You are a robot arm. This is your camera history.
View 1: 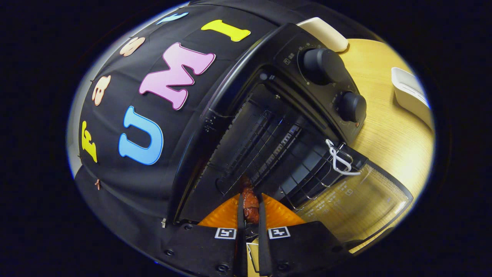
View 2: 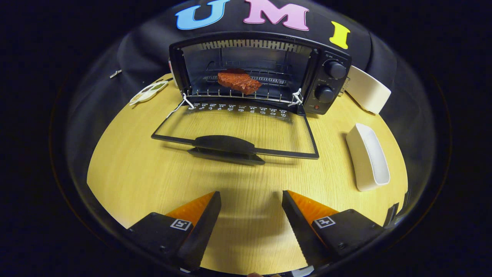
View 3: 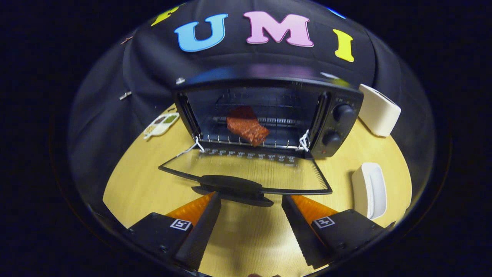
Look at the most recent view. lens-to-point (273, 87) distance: 153mm
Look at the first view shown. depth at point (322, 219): 124mm
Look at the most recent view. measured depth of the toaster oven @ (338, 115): 157mm
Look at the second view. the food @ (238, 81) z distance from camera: 209mm
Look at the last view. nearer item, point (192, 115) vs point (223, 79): Point (223, 79)
